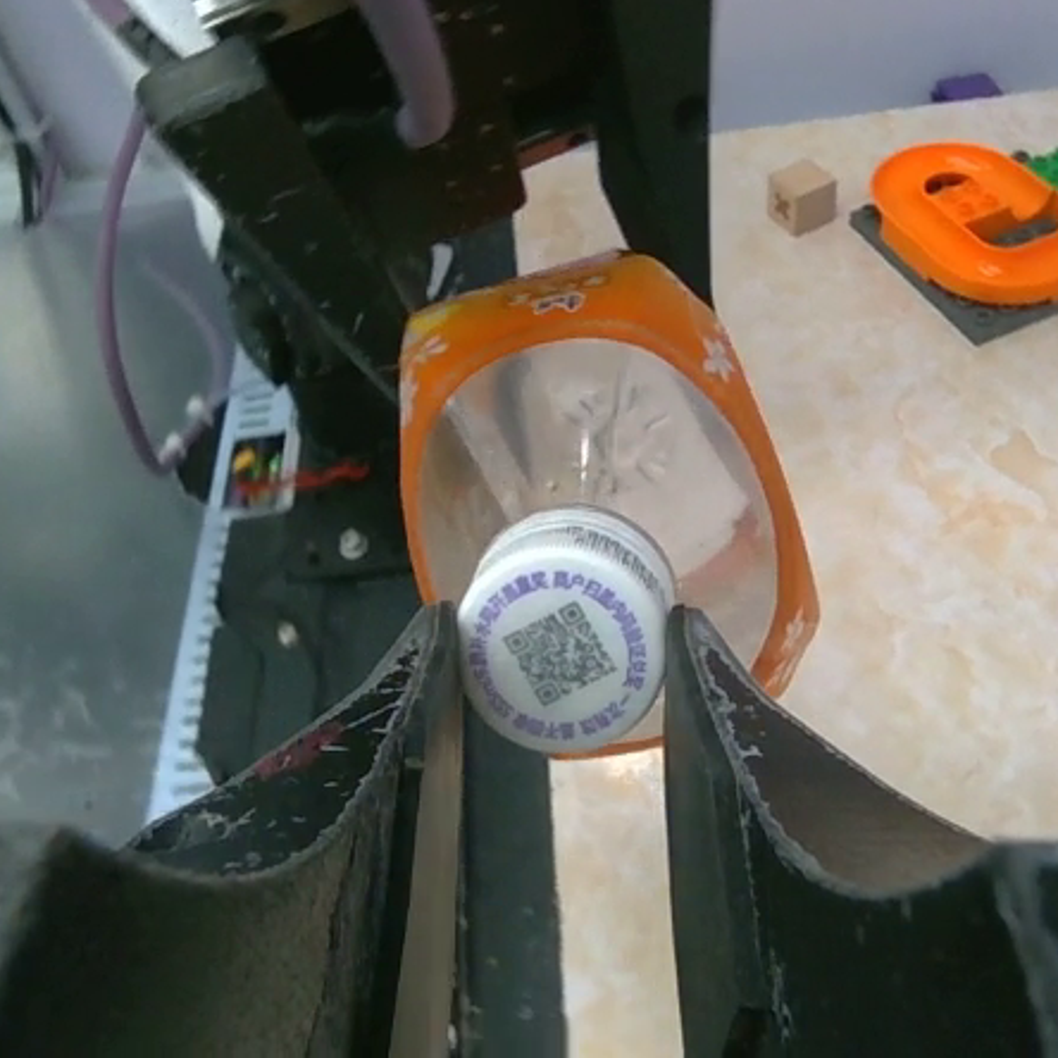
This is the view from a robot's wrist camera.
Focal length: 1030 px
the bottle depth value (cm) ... 18.3
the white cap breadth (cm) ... 2.7
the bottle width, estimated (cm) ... 6.9
